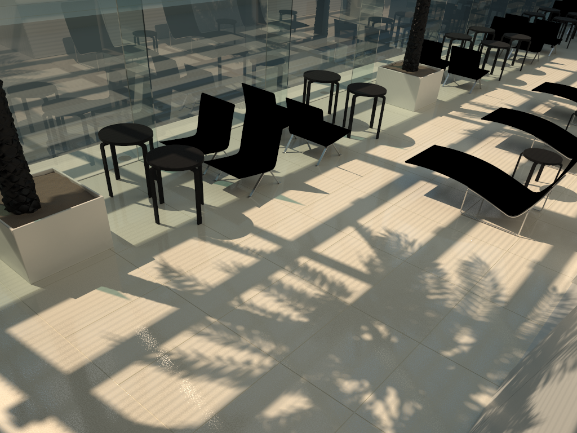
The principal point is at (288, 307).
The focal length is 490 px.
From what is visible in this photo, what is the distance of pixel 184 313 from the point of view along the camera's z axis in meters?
4.89

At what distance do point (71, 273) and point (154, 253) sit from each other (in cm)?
91

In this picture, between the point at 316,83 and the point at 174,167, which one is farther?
the point at 316,83

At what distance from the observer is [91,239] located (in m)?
5.40

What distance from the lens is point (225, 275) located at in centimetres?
540

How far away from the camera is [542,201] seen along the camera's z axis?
7265 mm

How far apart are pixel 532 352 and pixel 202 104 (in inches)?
230

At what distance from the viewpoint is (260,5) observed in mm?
7920

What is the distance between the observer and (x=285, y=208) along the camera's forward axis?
21.8ft

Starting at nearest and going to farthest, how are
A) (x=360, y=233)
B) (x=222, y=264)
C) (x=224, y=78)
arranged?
(x=222, y=264)
(x=360, y=233)
(x=224, y=78)

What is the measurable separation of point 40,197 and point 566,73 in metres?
13.9

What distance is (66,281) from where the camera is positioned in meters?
5.15

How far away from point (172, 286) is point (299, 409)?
205 cm

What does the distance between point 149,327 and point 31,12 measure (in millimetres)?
3879

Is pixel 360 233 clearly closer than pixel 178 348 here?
No

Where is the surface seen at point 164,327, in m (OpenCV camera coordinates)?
(-1.19, 0.19, 4.72)

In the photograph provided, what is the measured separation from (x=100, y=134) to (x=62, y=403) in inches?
148

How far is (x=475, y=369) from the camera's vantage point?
4.54 meters

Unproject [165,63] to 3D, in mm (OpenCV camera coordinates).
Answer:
(-1772, -3518, 7071)

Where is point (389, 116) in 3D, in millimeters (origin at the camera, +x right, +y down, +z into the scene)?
(1989, -3787, 9717)

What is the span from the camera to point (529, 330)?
197 inches

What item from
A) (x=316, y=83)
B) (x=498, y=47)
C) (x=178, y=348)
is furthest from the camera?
(x=498, y=47)

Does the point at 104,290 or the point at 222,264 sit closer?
the point at 104,290
